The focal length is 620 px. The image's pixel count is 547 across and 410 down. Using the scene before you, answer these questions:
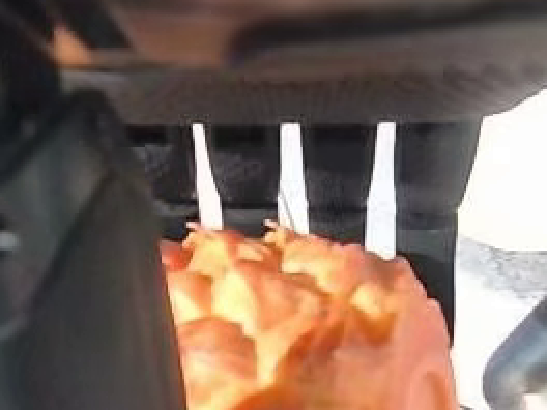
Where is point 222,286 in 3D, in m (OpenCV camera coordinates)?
(-0.009, 0.015, 0.110)

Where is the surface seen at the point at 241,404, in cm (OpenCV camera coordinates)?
(-0.5, 3.2, 9.5)

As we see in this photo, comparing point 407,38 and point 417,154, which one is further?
point 417,154

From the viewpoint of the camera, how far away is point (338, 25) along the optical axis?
0.054 metres

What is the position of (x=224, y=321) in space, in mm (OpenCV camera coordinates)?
(-9, 20, 106)

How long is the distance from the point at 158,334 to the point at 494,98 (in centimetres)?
5.3

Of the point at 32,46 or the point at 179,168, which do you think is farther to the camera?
the point at 179,168

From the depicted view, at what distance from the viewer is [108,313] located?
5.2cm

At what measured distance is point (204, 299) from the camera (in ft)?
0.363

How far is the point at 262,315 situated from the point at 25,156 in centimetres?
6.4

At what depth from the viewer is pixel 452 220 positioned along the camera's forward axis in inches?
5.27

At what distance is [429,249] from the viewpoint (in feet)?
0.439

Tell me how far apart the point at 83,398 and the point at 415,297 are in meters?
0.073

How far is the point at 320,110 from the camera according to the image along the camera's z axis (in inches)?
3.48

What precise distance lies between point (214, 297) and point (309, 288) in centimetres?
1.7

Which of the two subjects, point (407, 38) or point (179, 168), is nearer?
point (407, 38)

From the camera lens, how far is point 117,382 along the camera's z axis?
0.172 feet

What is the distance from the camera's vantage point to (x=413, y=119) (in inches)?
3.71

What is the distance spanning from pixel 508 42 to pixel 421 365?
0.069 metres

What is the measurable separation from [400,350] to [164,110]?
0.054 metres

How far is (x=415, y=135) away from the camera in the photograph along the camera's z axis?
0.124 meters
